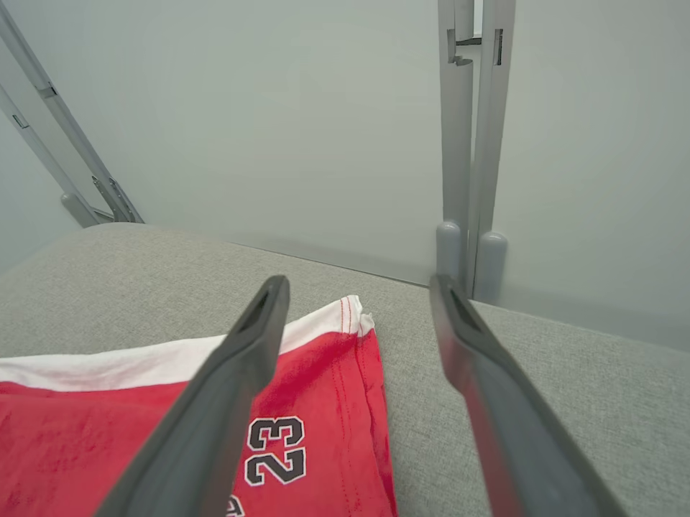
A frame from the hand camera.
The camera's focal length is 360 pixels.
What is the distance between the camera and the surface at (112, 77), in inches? Close to 26.5 inches.
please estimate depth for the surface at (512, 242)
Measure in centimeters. Close to 50.5 centimeters.
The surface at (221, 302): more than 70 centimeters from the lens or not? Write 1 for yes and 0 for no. 0
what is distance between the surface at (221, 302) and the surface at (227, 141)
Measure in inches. Around 16.0 inches, point to point.
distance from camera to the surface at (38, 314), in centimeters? Around 36.6 centimeters.
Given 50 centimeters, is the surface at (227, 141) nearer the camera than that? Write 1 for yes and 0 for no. 0
